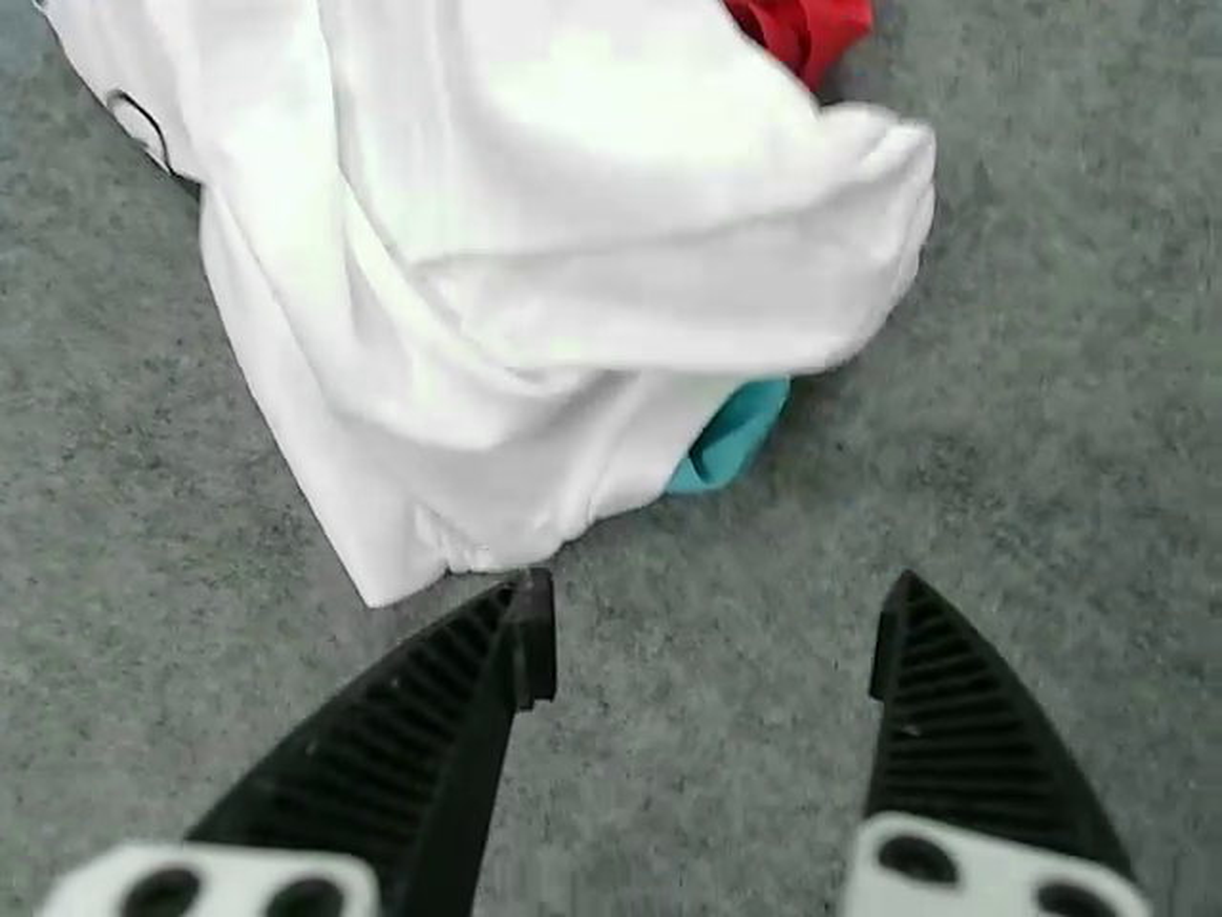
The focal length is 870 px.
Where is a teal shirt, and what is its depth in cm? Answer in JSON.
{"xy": [736, 430], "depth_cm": 24.2}
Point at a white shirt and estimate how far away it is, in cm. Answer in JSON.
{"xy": [518, 251], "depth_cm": 21.5}
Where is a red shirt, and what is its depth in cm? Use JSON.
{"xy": [802, 29], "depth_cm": 21.6}
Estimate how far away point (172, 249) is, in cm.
27.4
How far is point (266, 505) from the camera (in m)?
0.277
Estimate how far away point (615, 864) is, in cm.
28.1
